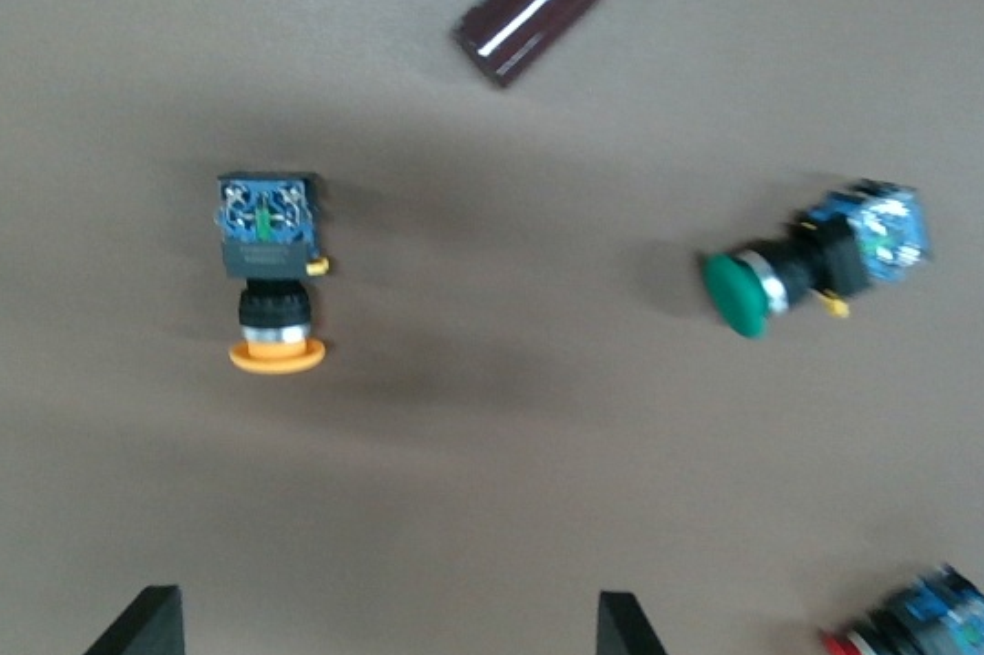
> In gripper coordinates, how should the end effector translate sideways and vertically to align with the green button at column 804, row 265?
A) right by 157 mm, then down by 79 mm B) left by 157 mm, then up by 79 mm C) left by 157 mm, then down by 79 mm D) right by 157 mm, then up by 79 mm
D)
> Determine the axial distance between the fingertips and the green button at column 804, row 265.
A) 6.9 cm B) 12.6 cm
B)
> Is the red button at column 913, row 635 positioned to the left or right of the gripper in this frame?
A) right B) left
A)
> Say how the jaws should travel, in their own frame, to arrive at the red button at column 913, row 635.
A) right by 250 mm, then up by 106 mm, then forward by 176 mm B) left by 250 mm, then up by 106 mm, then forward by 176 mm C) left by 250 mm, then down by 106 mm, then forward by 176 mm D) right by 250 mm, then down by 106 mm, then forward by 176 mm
D)
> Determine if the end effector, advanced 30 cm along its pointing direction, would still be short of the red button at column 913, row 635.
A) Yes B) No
B)
